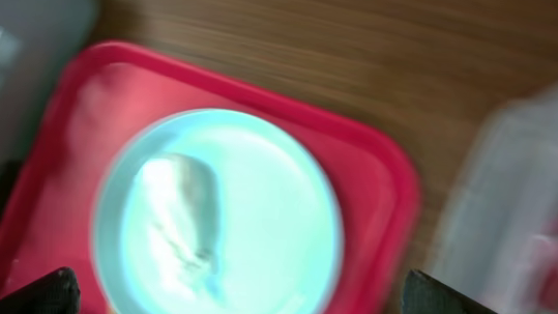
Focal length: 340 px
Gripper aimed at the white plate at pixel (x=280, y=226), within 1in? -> no
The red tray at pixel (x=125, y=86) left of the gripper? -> yes
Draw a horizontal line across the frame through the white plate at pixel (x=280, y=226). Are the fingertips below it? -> Yes.
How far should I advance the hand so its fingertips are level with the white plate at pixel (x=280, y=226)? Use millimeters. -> About 135mm along the axis.
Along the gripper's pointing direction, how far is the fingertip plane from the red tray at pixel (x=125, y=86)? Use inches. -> The red tray at pixel (x=125, y=86): 8.7in.
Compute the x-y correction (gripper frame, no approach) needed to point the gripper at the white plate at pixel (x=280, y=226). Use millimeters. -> It's 29mm right and 75mm down.
